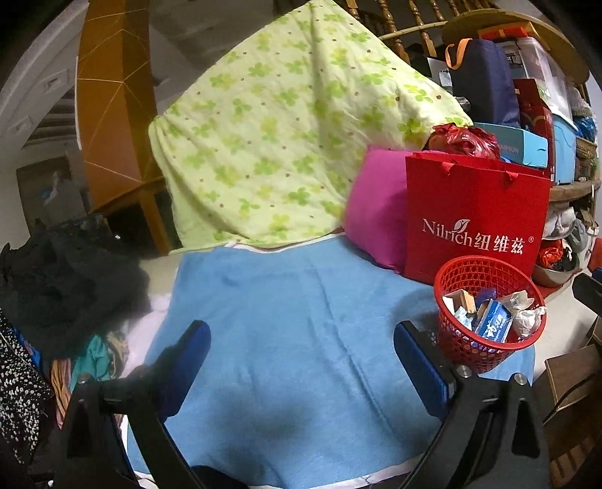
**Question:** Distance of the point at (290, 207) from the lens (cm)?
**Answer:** It's roughly 107 centimeters from the lens.

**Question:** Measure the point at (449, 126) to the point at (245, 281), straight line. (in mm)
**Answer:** Looks like 807 millimeters.

